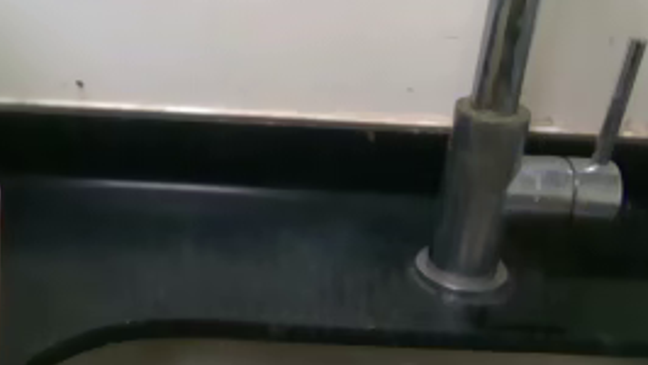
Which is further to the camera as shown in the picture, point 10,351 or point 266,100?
point 266,100

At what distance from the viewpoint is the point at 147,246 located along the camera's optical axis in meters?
0.398

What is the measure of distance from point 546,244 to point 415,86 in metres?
0.116

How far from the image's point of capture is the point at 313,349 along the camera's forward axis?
337 millimetres

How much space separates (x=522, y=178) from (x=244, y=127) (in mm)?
157

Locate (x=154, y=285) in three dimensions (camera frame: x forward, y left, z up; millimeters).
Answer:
(369, 80, -49)

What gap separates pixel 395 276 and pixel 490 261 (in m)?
0.046

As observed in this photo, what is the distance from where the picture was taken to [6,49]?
17.44 inches

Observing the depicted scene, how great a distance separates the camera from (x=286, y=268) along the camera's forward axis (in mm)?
390

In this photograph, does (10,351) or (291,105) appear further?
(291,105)

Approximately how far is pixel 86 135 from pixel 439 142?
20.1 centimetres

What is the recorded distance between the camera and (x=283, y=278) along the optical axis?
383 millimetres

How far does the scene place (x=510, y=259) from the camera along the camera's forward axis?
0.414 metres

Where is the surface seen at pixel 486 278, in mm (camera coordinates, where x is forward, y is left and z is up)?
(393, -78, -47)

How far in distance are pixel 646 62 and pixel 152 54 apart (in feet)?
0.925

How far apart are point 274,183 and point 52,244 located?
132mm

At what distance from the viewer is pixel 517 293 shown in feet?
1.275

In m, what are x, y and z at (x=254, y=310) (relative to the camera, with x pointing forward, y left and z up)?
(0.358, 0.032, -0.058)

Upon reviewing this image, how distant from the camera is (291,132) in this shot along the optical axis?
0.453 m

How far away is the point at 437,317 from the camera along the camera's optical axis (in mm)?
365

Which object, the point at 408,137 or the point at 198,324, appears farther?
the point at 408,137
